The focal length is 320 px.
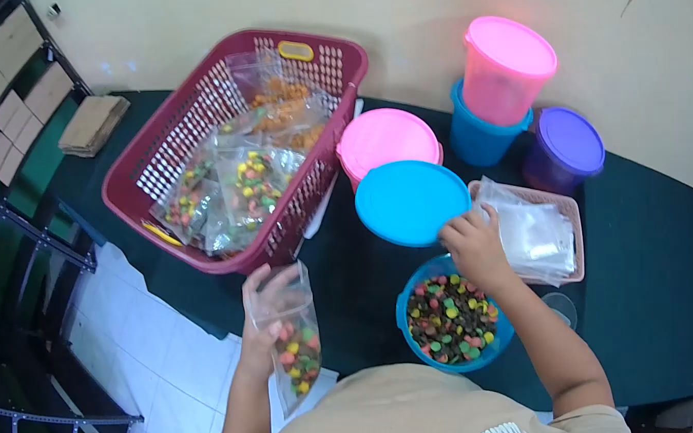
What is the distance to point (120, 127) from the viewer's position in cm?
121.5

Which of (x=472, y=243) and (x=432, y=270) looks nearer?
(x=472, y=243)

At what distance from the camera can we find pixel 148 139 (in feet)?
2.012

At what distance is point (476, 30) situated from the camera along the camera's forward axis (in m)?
0.529

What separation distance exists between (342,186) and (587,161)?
653 mm

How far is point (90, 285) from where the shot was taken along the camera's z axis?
5.617 ft

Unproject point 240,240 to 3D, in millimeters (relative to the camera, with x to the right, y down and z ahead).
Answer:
(-201, 45, 573)

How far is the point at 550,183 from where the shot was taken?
0.724 m

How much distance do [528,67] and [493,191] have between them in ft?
1.029

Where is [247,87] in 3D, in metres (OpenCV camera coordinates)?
(-0.293, -0.371, 0.829)

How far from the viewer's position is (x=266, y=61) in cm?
74.6

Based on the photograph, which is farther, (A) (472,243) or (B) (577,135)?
(B) (577,135)

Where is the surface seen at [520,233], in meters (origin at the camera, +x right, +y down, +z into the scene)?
(0.421, 0.045, 0.679)

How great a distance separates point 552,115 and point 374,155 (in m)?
0.504

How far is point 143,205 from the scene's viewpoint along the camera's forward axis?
64.6 centimetres

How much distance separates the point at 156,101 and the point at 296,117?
1009 millimetres

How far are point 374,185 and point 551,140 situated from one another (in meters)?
0.469

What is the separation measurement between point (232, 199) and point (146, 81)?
1157mm

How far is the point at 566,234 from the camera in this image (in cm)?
67.0

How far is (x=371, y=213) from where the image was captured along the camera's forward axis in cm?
53.4
